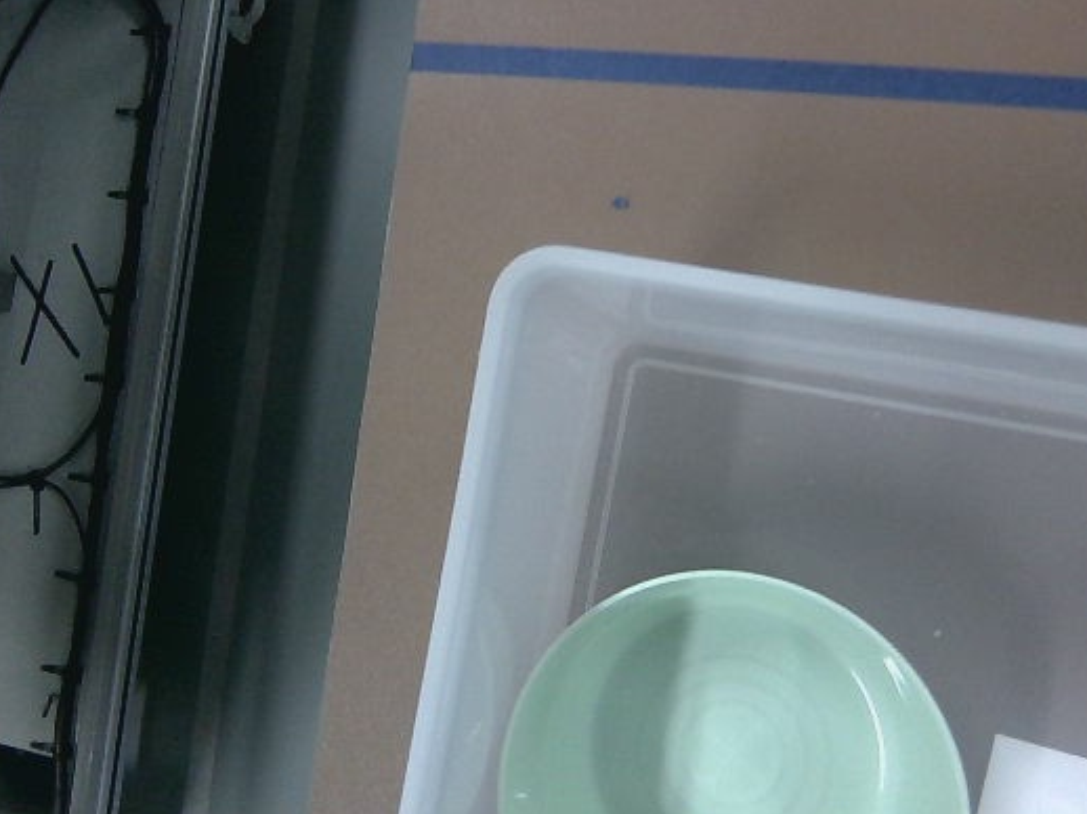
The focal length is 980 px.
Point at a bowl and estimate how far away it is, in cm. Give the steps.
Location: (718, 720)
Endpoints: (513, 719), (943, 719)
Span in pixels = 943 - 513 = 430 px
Physical span ≈ 12.0 cm
Depth = focal length * physical span / span in pixels = 980 * 12.0 / 430 = 27.3 cm
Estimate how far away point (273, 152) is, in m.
1.26
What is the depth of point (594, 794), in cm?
30.1
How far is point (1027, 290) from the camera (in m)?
0.29
